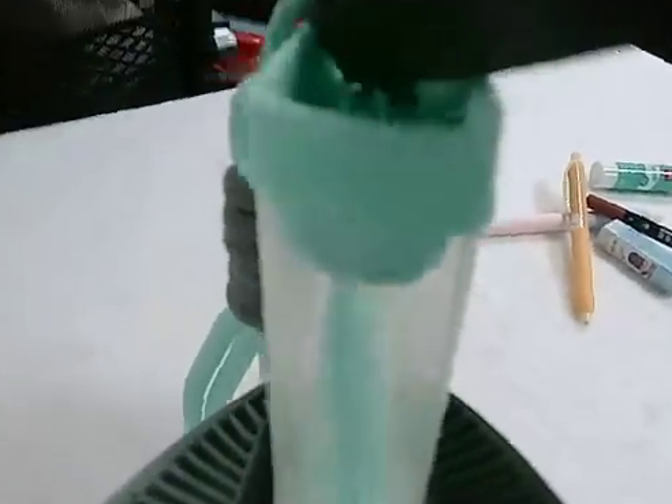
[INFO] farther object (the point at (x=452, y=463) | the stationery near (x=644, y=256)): The stationery near (x=644, y=256).
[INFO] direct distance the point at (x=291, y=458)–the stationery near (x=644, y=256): 313 millimeters.
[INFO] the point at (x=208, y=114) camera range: 469 millimeters.
